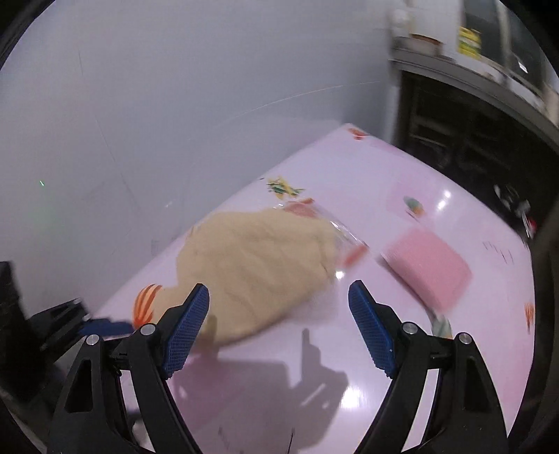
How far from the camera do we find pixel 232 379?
0.163 meters

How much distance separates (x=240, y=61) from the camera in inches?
9.64

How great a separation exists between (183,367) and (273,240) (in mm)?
158

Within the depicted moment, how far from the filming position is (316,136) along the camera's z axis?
491mm

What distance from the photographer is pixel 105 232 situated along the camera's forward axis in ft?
0.727

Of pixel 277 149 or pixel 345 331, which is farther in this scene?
pixel 277 149

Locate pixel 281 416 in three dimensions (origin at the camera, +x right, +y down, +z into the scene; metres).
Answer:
(0.004, 0.161, 0.137)

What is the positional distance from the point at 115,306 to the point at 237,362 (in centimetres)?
18.7

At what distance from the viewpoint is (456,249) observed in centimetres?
23.0

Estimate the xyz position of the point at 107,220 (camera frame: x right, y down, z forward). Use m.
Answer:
(-0.224, -0.015, 0.218)

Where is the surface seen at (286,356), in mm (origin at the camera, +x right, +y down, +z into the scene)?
(9, 117, 177)

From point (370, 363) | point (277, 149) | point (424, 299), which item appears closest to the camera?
point (370, 363)

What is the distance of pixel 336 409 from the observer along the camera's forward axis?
0.136 metres

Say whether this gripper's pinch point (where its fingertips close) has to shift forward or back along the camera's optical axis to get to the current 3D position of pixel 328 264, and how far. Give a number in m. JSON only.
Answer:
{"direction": "forward", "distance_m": 0.036}

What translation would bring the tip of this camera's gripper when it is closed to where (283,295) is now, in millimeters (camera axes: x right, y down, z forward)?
(4, 13, 33)

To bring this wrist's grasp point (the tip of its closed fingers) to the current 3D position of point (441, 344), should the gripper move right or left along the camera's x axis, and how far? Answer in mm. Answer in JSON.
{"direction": "right", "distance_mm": 65}

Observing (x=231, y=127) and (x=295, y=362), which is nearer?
(x=295, y=362)

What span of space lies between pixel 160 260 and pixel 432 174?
0.515 meters

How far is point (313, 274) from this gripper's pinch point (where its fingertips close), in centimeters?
4.3

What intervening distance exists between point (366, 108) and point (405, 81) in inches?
16.92

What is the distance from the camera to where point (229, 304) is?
0.544ft

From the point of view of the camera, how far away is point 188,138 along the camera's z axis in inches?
10.27

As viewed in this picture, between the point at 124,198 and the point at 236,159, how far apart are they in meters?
0.194

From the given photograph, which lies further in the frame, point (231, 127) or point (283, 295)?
point (231, 127)

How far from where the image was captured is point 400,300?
0.657 ft

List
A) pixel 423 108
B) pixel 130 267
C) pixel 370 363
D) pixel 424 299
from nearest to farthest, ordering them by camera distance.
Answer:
pixel 370 363 → pixel 424 299 → pixel 130 267 → pixel 423 108

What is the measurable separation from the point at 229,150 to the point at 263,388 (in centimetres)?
32.9
